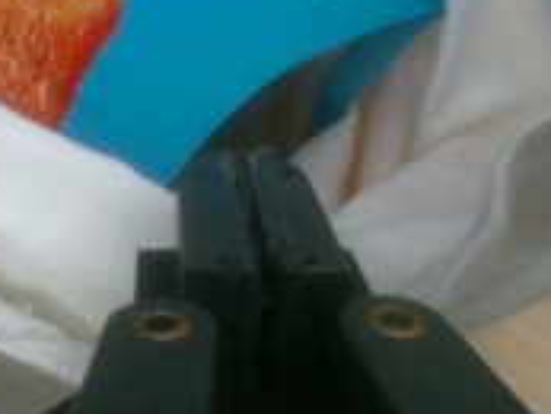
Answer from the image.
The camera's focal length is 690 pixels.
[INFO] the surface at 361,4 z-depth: 15.3 cm.
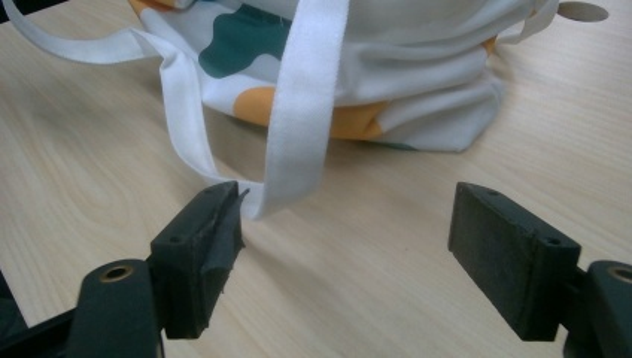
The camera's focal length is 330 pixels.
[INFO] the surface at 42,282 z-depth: 18.5 cm.
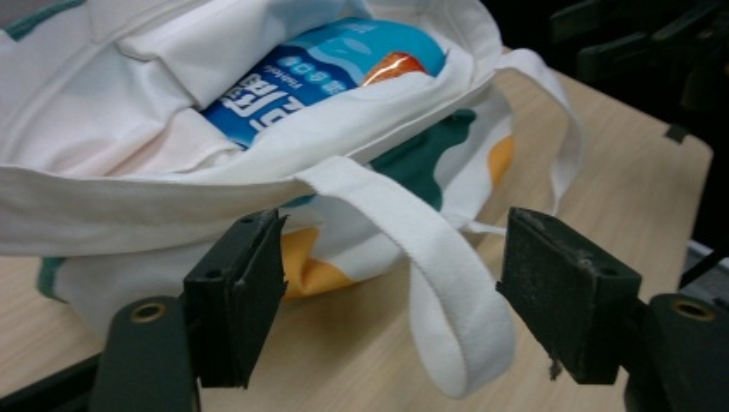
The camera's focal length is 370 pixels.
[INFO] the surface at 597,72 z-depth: 28.8 cm.
